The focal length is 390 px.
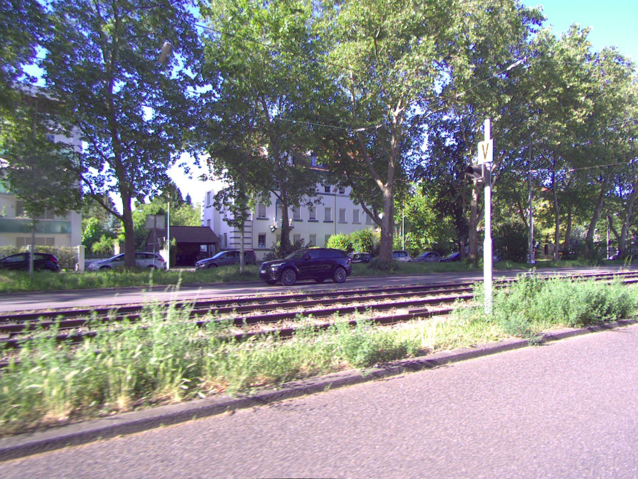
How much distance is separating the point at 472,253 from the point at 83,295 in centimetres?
2812

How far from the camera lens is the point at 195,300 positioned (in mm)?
10619

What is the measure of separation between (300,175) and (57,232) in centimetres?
2327

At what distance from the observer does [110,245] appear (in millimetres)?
61520

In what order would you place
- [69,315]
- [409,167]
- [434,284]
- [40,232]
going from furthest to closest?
1. [409,167]
2. [40,232]
3. [434,284]
4. [69,315]

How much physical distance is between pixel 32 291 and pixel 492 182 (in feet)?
134

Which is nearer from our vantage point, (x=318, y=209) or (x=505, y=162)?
(x=505, y=162)

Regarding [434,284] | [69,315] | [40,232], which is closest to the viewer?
[69,315]

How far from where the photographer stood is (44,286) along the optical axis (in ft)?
48.4

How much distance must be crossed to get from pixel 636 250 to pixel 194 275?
2581 inches

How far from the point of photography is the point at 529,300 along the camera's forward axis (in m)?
7.96

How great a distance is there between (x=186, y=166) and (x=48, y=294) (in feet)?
37.0

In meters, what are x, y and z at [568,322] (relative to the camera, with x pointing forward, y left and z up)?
(7.10, -4.36, -1.40)

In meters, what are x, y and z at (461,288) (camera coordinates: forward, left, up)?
(14.70, -5.23, -1.72)

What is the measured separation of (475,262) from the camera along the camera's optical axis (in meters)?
31.4

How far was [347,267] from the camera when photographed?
19.5 m

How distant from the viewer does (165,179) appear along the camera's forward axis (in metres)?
27.0

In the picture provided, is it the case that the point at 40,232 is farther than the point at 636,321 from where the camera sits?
Yes

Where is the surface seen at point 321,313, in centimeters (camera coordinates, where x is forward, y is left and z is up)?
(914, -5, -166)

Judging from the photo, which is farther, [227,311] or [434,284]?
[434,284]

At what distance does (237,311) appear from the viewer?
929cm

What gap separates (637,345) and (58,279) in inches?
718

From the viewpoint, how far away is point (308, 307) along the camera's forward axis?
8.96 metres
